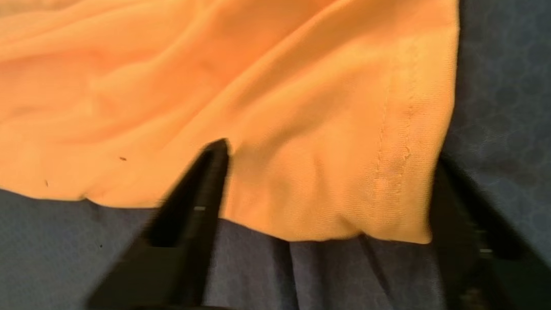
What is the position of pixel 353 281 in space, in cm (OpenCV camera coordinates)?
(3.3, 5.3, 13.5)

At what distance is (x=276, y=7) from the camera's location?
0.405ft

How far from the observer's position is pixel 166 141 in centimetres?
15.1

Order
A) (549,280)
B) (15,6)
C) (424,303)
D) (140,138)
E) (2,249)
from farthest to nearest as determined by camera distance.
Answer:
1. (2,249)
2. (15,6)
3. (140,138)
4. (424,303)
5. (549,280)

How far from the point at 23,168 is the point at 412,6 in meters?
0.225

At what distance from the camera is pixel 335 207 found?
0.121 m

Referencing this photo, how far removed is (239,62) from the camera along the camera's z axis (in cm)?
13.0

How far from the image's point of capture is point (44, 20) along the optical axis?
0.177 meters

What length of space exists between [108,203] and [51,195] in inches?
1.80

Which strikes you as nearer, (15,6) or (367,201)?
(367,201)

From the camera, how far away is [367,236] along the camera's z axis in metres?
0.132

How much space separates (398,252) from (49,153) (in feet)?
0.625

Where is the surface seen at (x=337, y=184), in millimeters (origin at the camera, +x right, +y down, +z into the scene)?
(22, 11, 118)

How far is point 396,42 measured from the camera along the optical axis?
0.110 m

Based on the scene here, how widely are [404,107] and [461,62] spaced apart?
0.025 meters

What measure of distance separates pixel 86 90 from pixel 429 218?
0.544ft

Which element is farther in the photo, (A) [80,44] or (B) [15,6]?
(B) [15,6]

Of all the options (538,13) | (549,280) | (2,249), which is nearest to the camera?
(549,280)

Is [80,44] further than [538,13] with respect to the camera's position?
Yes

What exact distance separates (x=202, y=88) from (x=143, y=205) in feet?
0.220

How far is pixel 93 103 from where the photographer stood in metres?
0.165

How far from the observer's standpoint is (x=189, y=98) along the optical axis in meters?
0.144

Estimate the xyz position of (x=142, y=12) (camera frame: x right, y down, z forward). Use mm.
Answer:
(-57, -61, 146)
